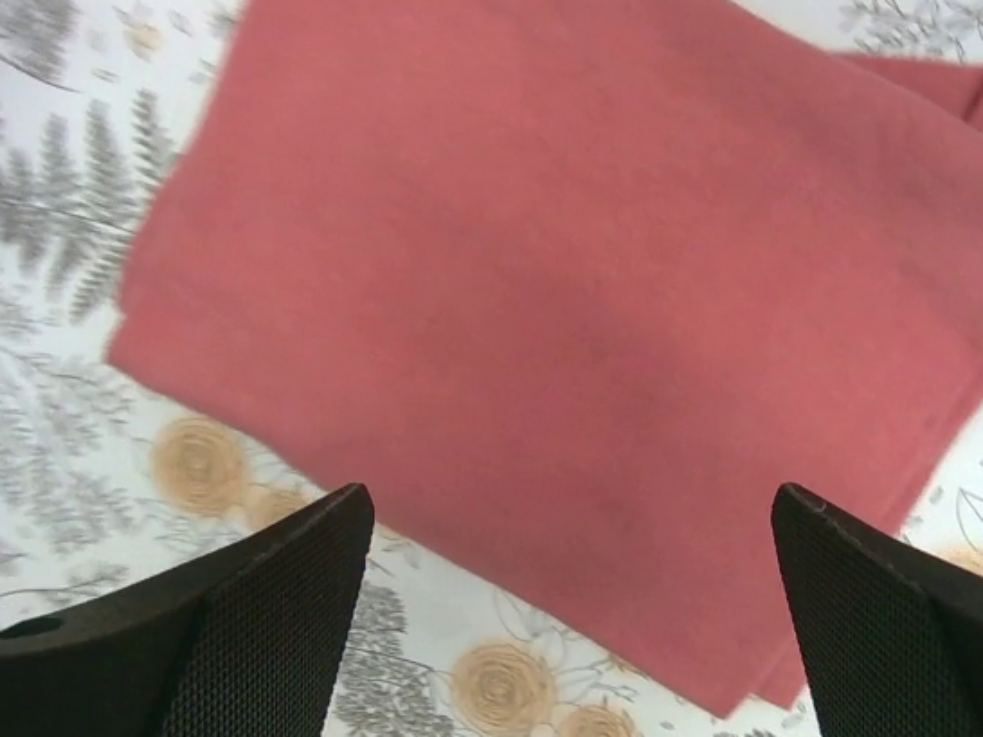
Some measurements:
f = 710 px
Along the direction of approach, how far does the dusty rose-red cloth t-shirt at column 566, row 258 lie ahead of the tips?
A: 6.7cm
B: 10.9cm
B
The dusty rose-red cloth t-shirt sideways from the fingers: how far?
left: 0.3cm
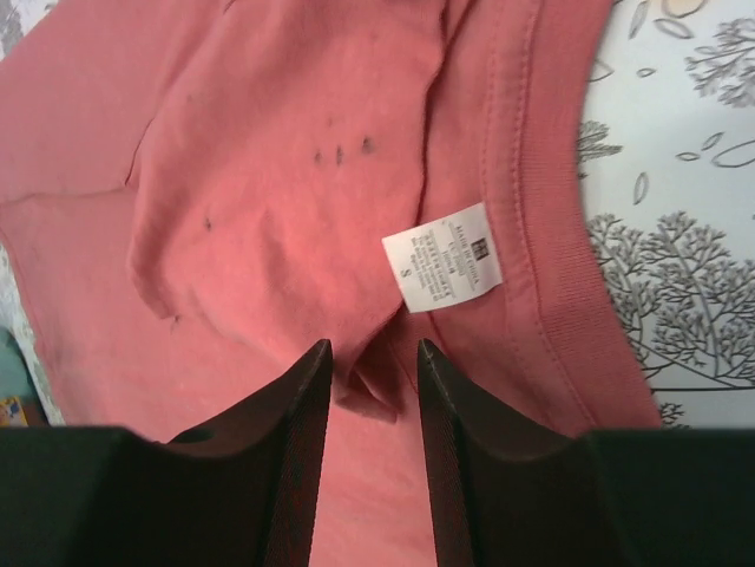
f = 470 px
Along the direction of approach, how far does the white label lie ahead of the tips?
1.2cm
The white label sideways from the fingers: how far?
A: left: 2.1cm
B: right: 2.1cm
B
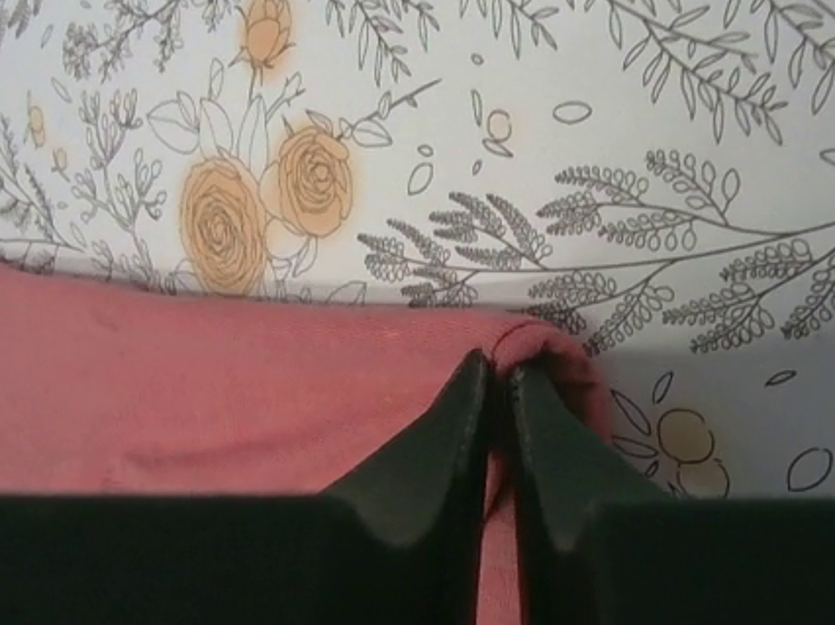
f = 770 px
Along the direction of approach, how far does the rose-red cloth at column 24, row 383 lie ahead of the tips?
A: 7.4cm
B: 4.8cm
A
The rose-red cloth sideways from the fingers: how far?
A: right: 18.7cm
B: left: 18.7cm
B
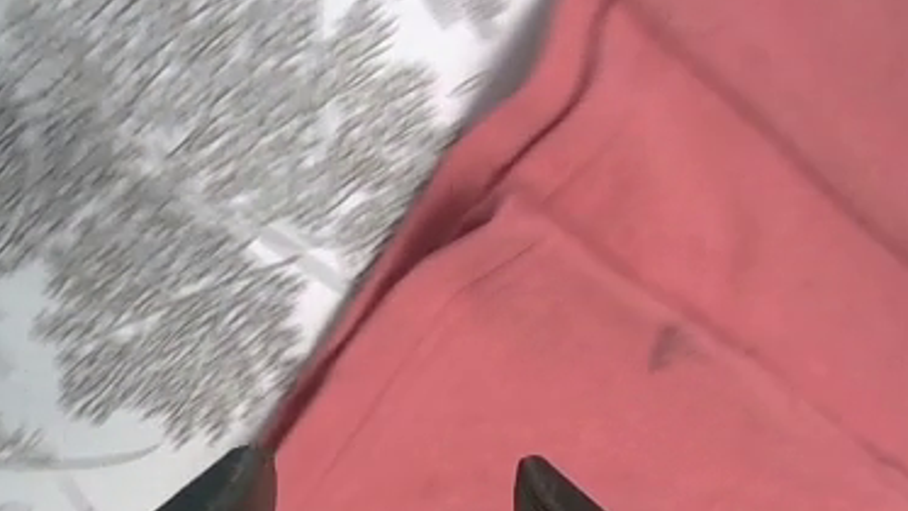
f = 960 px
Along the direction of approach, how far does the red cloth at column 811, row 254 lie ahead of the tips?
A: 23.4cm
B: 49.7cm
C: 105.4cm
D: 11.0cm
D
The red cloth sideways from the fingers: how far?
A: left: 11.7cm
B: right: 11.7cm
B
